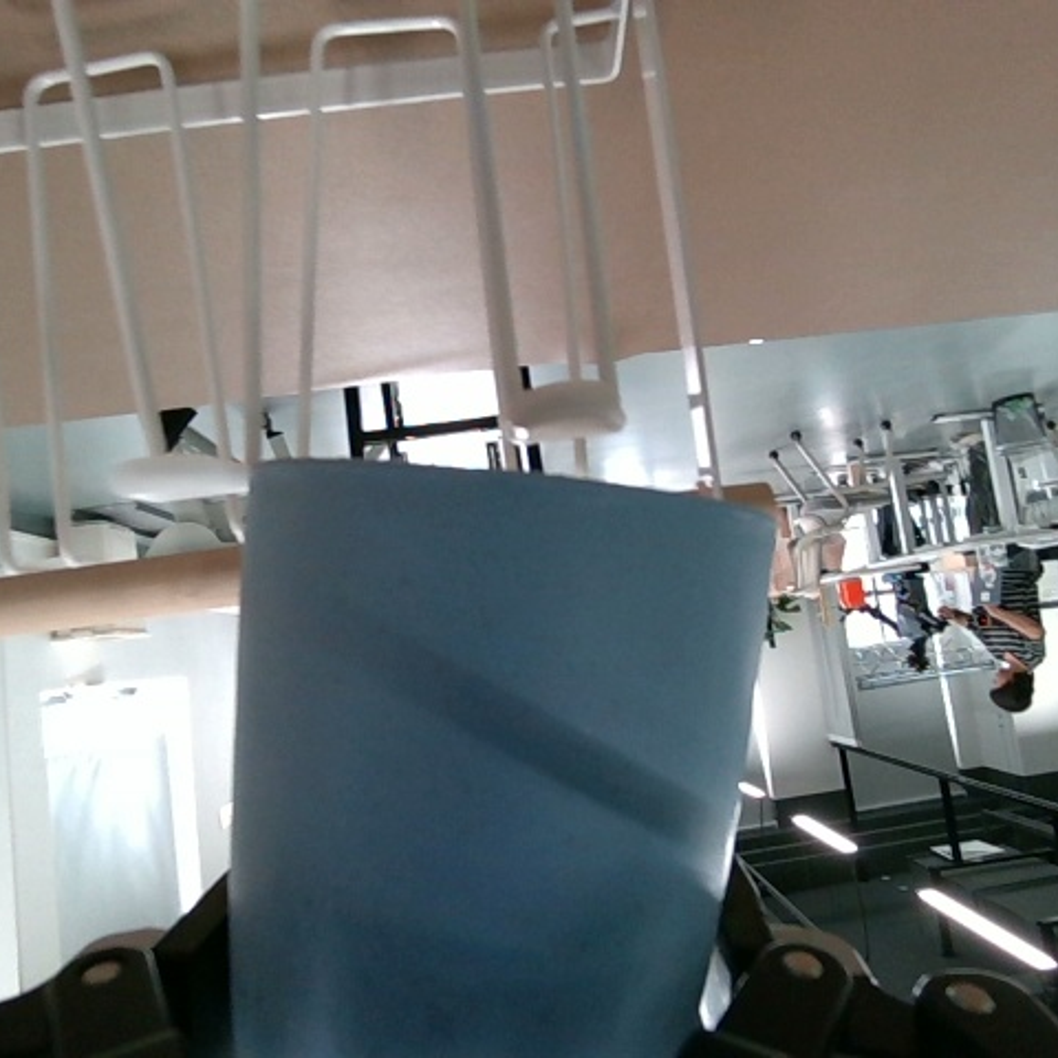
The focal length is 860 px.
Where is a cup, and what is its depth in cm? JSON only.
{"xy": [497, 748], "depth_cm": 9.3}
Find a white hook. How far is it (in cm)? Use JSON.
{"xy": [565, 406], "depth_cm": 15.9}
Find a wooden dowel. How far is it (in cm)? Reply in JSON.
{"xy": [31, 600], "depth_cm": 18.9}
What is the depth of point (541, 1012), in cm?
9.8
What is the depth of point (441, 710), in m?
0.093
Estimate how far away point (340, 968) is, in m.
0.099
